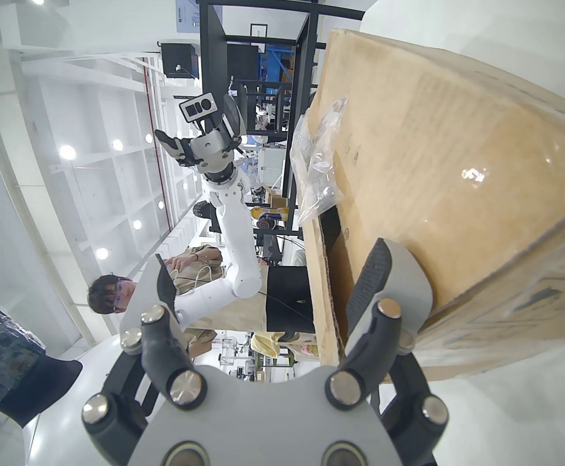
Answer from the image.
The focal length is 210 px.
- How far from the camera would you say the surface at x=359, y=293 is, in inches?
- 3.7 in.
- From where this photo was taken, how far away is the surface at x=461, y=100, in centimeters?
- 7.6 cm.
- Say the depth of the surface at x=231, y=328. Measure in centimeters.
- 87.0 cm.
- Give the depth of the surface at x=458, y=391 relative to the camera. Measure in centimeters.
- 23.3 cm.
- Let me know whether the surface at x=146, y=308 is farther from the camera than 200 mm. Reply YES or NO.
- NO.
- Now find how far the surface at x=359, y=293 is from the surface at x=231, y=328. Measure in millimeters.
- 896 mm.
